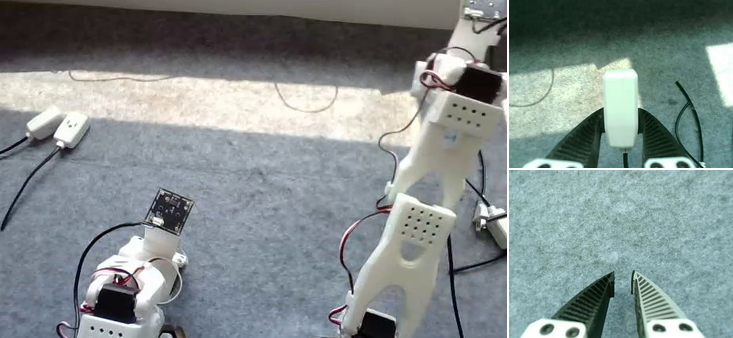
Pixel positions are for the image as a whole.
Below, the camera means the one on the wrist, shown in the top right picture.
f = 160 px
Okay, and how long is the white plug at x=621, y=94?
I'd put the white plug at x=621, y=94 at 56mm.
Judging by the image, how wide do you think the white plug at x=621, y=94 is?
Probably around 23mm.
